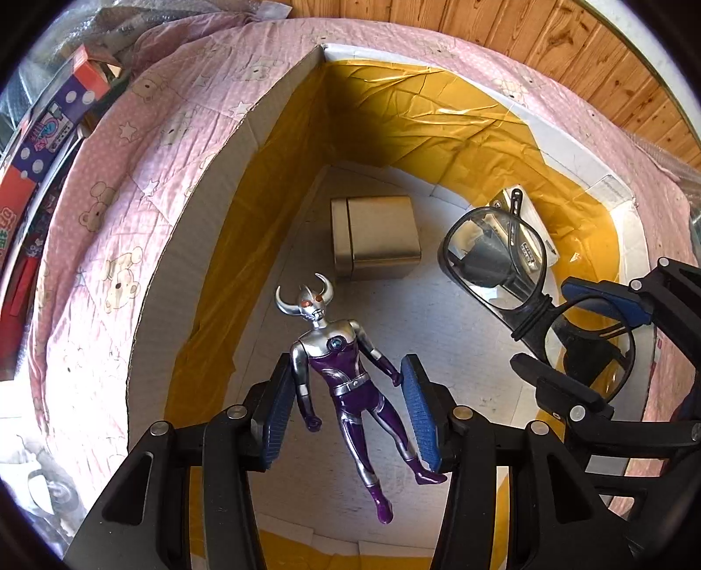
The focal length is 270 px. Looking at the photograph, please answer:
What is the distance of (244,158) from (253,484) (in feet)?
0.71

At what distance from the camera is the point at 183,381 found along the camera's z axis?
106 millimetres

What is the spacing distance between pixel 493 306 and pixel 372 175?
145mm

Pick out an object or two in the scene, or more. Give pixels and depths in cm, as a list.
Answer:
- gold tin (376,236): 15.6 cm
- white cardboard box (228,145): 8.6 cm
- pink quilt (131,184): 21.4 cm
- white wrapped packet (525,210): 13.0 cm

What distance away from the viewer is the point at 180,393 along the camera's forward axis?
105 mm

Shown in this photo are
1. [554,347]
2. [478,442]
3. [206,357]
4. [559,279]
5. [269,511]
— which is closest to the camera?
[478,442]

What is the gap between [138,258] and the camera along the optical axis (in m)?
0.20

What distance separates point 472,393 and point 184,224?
8.32 inches

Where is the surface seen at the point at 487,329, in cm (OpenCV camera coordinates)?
(11.1, 3.1, 19.2)

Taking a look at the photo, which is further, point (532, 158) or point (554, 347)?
point (532, 158)

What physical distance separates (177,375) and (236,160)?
0.318 feet

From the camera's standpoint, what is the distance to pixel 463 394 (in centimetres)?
18.2

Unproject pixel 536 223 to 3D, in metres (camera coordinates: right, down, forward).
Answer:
(0.113, -0.040, 0.129)

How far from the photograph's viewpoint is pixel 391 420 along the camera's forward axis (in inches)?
4.35

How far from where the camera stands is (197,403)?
0.12 meters

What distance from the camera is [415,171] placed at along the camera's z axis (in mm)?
188

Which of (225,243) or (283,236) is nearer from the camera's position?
(225,243)

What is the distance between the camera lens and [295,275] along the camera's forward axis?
19.0cm
